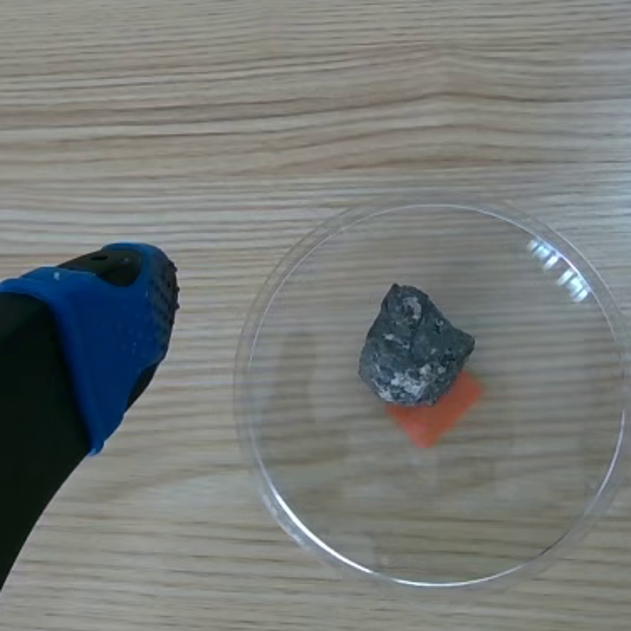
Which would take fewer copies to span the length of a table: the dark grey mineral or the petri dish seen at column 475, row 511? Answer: The petri dish
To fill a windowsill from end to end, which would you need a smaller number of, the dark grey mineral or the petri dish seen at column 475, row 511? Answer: The petri dish
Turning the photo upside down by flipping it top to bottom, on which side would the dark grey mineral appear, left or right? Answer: Right
